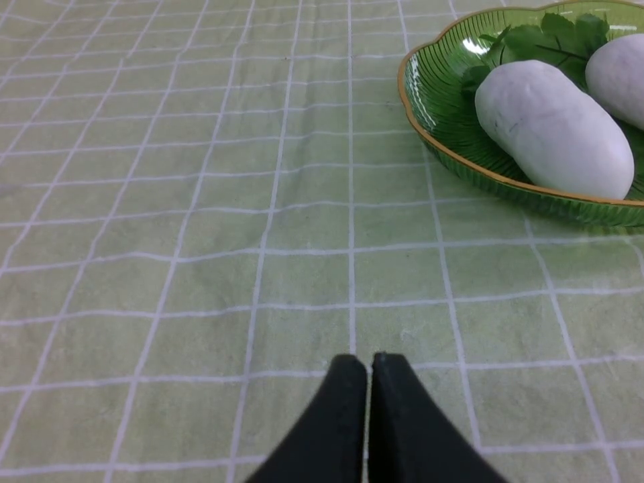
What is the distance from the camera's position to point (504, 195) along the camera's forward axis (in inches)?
12.66

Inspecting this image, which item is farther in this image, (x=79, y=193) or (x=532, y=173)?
(x=79, y=193)

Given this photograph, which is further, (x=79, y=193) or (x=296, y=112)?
(x=296, y=112)

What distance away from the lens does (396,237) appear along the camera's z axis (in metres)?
0.325

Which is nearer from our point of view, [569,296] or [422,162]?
[569,296]

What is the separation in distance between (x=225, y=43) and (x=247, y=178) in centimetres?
20.3

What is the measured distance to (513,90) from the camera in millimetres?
337

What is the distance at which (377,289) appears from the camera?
0.297 m

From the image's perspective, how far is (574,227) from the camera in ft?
1.040

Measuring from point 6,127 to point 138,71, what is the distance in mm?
109

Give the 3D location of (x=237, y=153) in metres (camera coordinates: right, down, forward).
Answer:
(-0.055, -0.058, 0.399)

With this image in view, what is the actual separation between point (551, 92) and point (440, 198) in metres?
0.082

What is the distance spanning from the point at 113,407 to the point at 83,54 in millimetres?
369

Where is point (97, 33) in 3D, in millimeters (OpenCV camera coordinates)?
(-200, -187, 559)

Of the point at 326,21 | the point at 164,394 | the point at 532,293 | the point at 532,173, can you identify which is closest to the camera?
the point at 164,394

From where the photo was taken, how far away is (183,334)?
28.7 centimetres

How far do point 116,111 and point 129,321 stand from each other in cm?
21.3

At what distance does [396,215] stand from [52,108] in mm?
283

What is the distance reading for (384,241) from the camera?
32.4 cm

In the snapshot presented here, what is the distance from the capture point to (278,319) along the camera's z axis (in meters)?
0.289

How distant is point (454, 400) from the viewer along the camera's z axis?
24.6 centimetres

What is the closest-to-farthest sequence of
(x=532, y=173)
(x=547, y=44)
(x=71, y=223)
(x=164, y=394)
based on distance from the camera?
(x=164, y=394) < (x=532, y=173) < (x=71, y=223) < (x=547, y=44)

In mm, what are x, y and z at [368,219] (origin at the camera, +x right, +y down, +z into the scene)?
(26, -13, 338)
